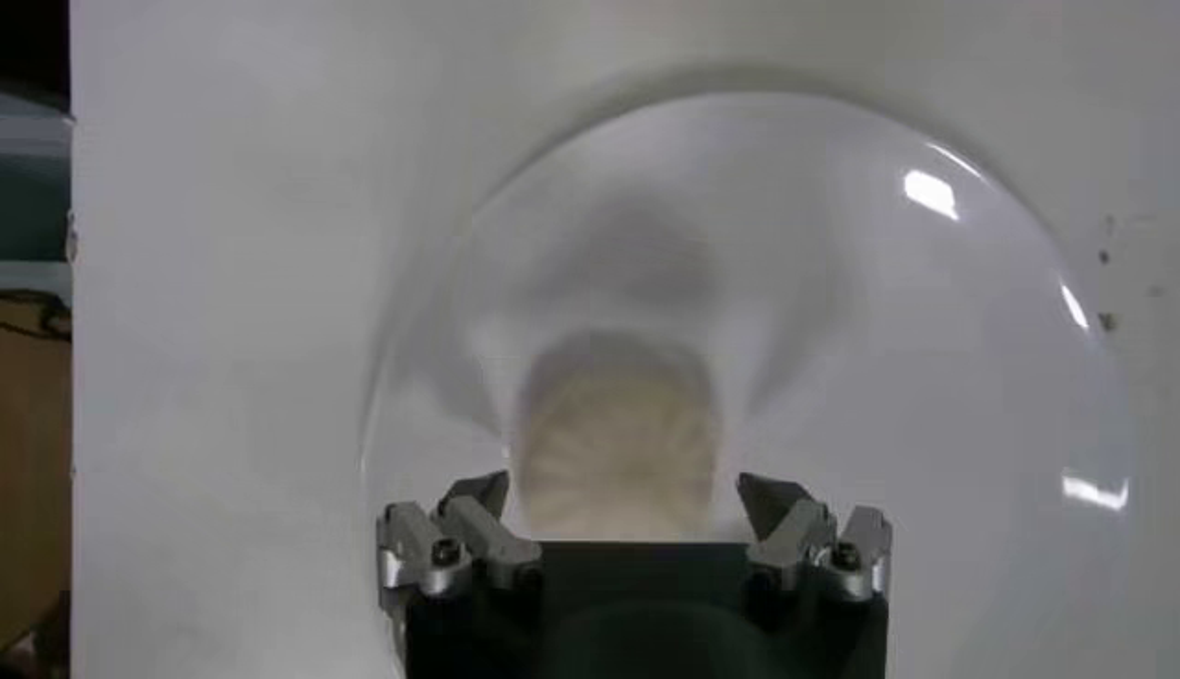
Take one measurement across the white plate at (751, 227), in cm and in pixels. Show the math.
Physical size ~ 30.7 cm
Opposite edges: (449, 262), (1131, 471)
Size in pixels = sqrt((1131 - 449)**2 + (471 - 262)**2) = 713 px
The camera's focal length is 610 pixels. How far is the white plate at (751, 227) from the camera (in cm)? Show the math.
Depth = focal length * physical size / size in pixels = 610 * 30.7 / 713 = 26.3 cm
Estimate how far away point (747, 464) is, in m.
0.261
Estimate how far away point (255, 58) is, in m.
0.241
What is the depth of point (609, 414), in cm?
25.2
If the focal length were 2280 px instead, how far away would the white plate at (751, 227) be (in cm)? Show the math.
Depth = focal length * physical size / size in pixels = 2280 * 30.7 / 713 = 98.2 cm
